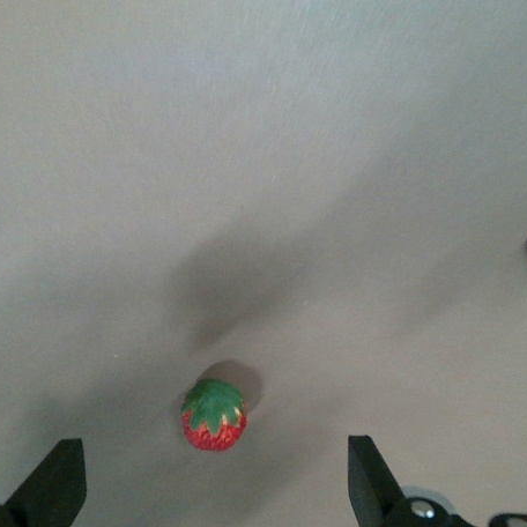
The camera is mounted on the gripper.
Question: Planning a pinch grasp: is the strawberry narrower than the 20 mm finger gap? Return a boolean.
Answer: False

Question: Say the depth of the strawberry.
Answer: 206 mm from the camera.

